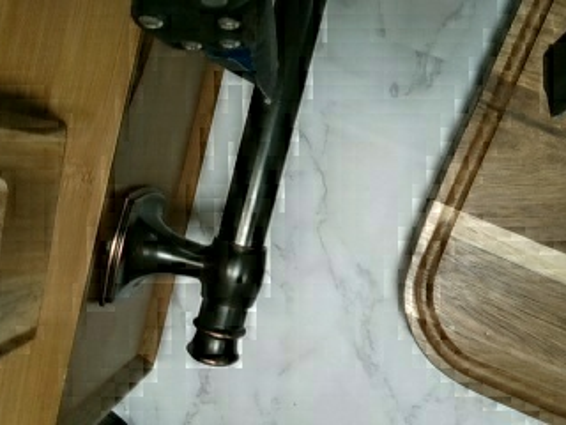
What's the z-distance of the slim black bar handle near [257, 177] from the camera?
~24 cm
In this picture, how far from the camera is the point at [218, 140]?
~32 cm
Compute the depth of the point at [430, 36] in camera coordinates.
~30 cm
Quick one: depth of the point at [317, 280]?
~32 cm
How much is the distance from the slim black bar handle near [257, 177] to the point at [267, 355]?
~13 cm
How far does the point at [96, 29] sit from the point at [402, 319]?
~22 cm
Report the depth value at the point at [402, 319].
~32 cm
